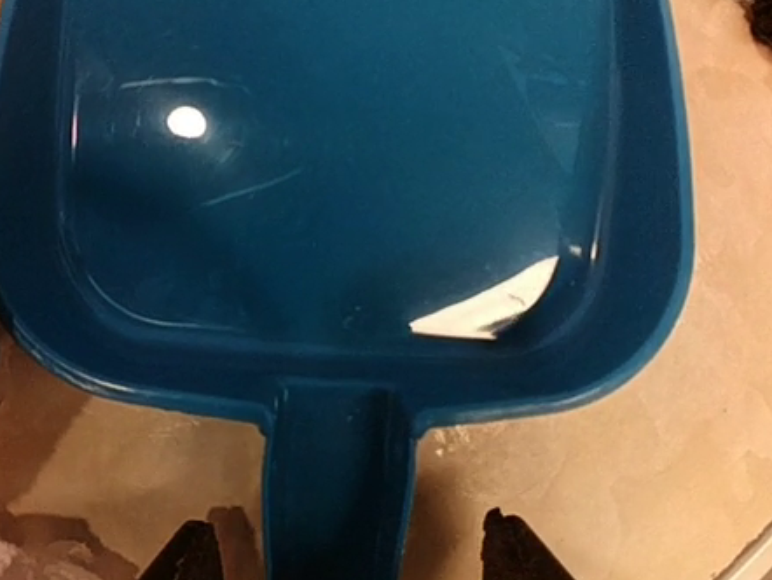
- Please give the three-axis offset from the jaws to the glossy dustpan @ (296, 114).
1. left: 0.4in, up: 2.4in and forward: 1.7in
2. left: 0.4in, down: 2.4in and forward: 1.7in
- 1
